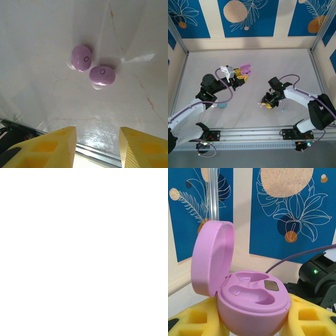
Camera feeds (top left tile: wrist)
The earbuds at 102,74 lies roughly 4 centimeters from the fingertips.
